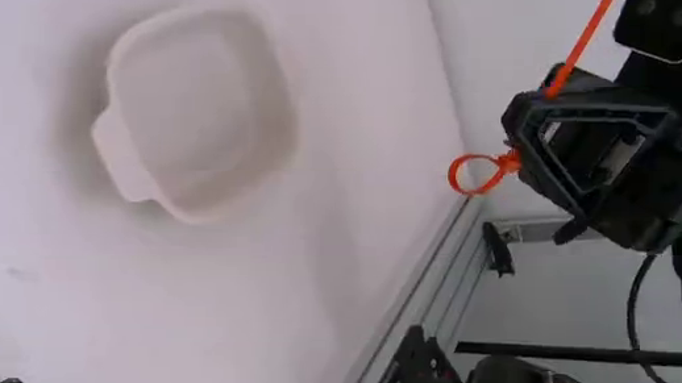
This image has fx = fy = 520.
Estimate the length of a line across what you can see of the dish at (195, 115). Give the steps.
True size ≈ 14.4 cm
Opposite edges: (152, 18), (227, 206)
Size in pixels = sqrt((227 - 152)^2 + (206 - 18)^2) = 202 px
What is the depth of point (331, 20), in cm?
61.0
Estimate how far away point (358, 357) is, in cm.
58.4
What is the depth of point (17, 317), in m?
0.297
